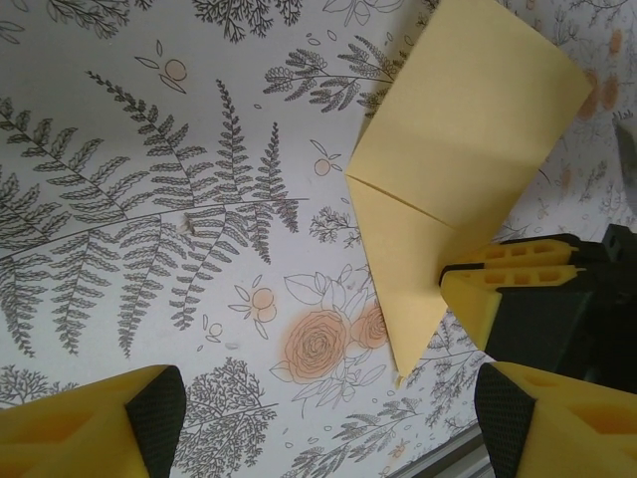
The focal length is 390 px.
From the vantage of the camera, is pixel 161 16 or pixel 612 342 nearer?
pixel 161 16

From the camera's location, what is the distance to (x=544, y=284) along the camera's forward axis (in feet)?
0.569

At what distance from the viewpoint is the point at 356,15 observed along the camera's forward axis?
17.7cm

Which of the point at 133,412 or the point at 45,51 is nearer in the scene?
the point at 133,412

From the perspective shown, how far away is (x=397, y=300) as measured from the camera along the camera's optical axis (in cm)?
22.3

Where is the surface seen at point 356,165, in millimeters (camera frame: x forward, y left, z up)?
(192, -17, 36)

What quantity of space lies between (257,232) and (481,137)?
0.123 metres

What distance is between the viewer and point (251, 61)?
0.154 metres

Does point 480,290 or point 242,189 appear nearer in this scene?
point 242,189

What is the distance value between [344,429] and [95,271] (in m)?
0.163

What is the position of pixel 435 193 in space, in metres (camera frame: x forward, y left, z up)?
(0.205, -0.060, 0.024)

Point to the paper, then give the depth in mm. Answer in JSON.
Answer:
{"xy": [468, 130], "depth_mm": 194}

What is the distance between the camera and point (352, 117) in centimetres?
18.6

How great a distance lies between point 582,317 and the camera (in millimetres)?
165

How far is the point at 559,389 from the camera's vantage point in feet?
0.239

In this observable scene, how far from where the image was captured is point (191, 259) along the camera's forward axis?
157 millimetres

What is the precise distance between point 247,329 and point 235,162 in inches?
2.93

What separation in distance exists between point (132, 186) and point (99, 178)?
11 mm
